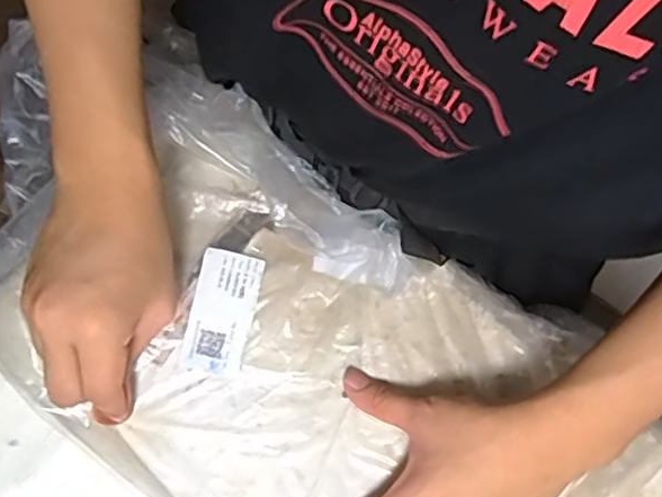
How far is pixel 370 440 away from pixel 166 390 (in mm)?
133

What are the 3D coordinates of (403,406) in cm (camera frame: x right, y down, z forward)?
(4.4, 9.6, 39.6)

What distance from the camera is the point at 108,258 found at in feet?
1.172

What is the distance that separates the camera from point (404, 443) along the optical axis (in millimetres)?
407

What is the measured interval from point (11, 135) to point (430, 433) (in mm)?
338

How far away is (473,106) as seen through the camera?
0.963ft

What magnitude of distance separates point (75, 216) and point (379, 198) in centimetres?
17.0

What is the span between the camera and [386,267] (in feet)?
1.386

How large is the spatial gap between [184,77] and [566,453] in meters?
0.342

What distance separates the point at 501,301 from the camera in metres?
0.446

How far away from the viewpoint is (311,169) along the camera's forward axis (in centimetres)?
41.1

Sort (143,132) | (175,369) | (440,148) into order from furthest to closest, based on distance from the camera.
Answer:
(175,369) > (143,132) > (440,148)

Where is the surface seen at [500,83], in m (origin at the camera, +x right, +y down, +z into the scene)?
(0.067, -0.063, 0.278)

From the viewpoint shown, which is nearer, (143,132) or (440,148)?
(440,148)

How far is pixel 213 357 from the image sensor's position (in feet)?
1.387

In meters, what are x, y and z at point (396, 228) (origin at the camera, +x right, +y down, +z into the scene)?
(0.039, -0.010, 0.405)

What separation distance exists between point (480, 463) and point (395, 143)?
0.174 meters

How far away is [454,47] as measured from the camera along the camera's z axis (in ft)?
0.913

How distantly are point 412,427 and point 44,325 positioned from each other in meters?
0.211

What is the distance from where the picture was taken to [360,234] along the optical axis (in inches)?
16.37

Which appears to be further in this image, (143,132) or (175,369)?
(175,369)

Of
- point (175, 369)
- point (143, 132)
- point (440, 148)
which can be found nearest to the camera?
point (440, 148)

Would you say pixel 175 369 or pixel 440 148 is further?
pixel 175 369
